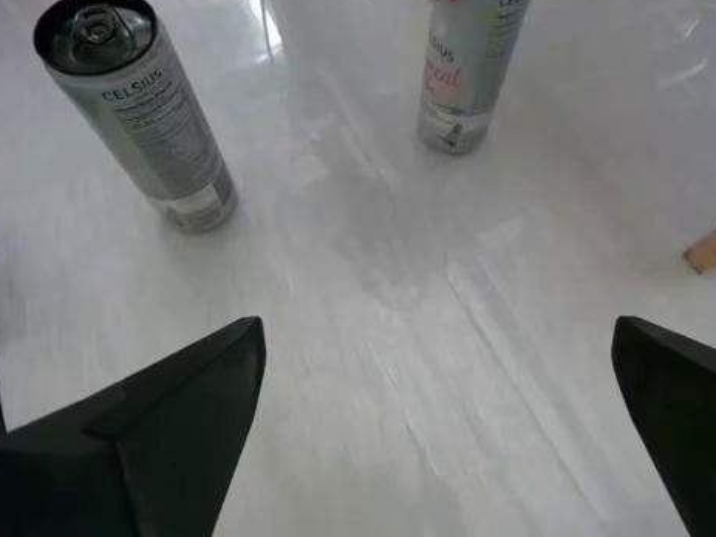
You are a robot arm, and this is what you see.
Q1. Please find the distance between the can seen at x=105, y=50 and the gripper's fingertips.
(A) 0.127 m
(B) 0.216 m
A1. (B)

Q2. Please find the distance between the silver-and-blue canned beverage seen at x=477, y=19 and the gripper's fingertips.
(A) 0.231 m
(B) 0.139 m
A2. (A)

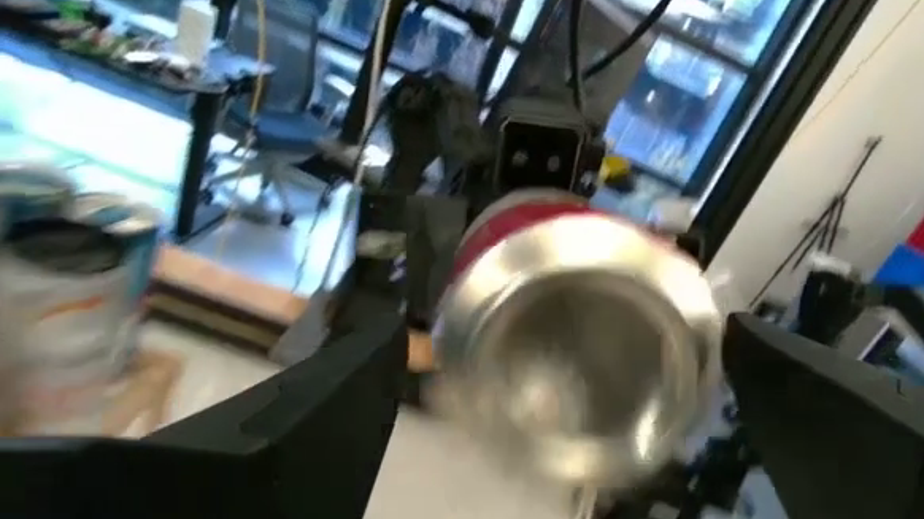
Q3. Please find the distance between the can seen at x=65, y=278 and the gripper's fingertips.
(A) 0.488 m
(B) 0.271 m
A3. (B)

